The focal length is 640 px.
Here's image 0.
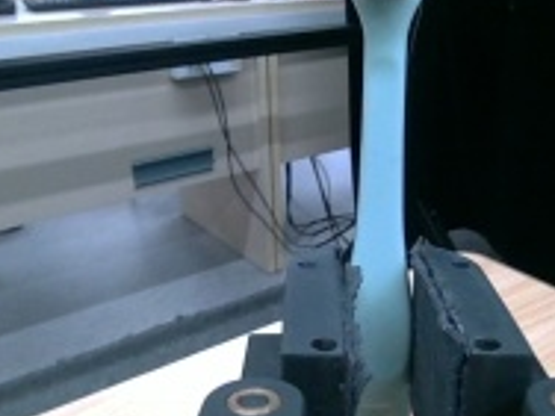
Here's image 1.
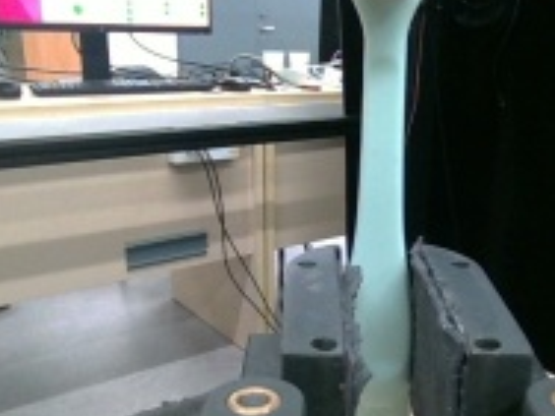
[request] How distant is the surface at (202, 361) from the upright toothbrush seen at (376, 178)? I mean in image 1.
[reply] 5.7 ft
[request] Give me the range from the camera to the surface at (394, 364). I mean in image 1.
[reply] 0.3 ft
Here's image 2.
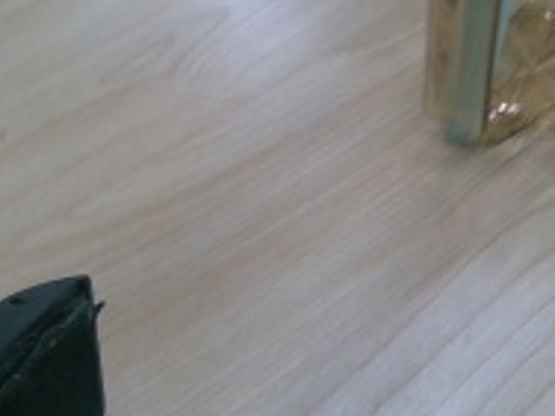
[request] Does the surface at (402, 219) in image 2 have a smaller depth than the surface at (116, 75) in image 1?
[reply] yes
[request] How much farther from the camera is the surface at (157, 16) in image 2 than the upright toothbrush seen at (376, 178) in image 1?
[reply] 0.6 ft
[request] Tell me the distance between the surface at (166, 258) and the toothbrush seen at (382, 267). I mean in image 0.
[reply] 6.2 ft
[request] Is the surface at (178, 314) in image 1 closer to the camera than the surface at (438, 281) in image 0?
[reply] no
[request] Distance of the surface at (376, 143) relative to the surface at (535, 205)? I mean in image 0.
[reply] 4.8 ft
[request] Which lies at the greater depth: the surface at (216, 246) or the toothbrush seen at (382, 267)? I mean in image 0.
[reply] the surface at (216, 246)
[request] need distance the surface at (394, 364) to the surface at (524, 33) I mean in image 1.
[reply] 4.7 ft
